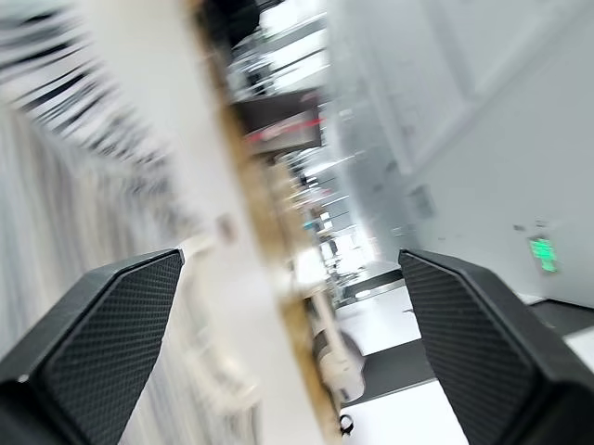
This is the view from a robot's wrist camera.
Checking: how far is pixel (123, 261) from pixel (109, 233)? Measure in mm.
129
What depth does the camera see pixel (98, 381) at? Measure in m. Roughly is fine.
0.06
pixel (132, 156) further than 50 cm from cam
no
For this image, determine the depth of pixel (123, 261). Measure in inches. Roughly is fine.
3
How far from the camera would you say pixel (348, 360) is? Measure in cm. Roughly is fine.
62
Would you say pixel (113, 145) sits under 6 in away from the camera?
no
